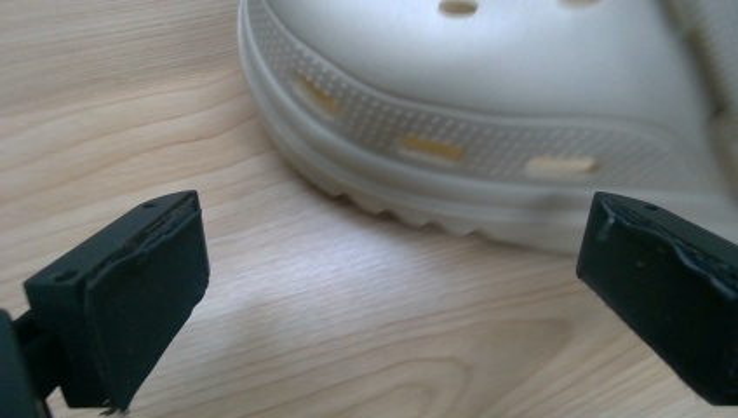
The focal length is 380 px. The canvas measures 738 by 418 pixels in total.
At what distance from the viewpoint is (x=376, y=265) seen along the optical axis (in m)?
0.14

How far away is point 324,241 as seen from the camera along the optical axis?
13.7cm

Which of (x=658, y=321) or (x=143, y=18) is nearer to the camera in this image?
(x=658, y=321)

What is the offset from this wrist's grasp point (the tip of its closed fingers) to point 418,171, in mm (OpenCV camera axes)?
(4, -13, -2)

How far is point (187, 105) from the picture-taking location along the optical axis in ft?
0.51

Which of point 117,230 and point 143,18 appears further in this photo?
point 143,18

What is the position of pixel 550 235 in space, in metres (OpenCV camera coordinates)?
(0.063, 0.009, 0.131)

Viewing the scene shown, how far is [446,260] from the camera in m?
0.14

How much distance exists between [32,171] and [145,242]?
108 mm

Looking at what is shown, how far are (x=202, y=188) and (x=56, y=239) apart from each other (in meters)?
0.05

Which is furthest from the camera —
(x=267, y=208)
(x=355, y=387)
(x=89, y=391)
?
(x=267, y=208)

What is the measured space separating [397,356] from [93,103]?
0.500 feet

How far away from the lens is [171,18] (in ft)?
0.57

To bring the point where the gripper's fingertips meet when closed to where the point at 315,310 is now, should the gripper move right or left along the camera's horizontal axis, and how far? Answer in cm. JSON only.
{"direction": "left", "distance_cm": 2.8}

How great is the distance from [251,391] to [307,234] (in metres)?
0.05

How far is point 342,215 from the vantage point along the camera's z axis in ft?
0.47

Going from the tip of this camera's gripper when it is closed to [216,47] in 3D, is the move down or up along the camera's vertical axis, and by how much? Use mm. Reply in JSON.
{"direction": "up", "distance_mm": 75}

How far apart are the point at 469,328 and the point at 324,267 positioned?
2.12 inches

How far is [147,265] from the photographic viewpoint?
0.219ft

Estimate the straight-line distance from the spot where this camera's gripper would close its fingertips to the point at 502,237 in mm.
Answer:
46

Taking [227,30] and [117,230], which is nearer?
[117,230]

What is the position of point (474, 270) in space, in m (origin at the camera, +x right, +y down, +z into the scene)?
(0.038, 0.022, 0.137)

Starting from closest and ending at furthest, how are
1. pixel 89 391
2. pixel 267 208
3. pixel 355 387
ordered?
pixel 89 391 < pixel 355 387 < pixel 267 208

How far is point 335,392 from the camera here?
11.6 centimetres

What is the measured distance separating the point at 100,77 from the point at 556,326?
0.667ft

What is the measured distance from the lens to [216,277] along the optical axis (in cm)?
12.7

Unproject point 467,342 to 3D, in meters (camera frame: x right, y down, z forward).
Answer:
(0.033, 0.045, 0.126)
